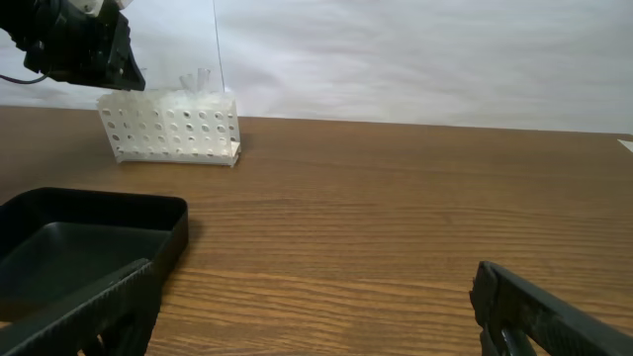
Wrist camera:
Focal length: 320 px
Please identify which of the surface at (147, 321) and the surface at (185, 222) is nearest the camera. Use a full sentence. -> Out of the surface at (147, 321) and the surface at (185, 222), closest to the camera is the surface at (147, 321).
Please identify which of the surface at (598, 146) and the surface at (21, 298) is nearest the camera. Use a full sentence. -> Out of the surface at (598, 146) and the surface at (21, 298), closest to the camera is the surface at (21, 298).
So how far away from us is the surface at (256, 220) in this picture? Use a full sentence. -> From the viewpoint of this photo, the surface at (256, 220) is 37.6 centimeters away.
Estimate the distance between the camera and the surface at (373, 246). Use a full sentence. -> Measured from the camera, the surface at (373, 246) is 34.5 centimeters away.
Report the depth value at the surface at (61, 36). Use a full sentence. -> Seen from the camera, the surface at (61, 36) lies at a depth of 31.1 centimeters.
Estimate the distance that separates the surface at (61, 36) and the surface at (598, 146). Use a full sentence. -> Measured in 3D, the distance from the surface at (61, 36) to the surface at (598, 146) is 78.6 centimeters.
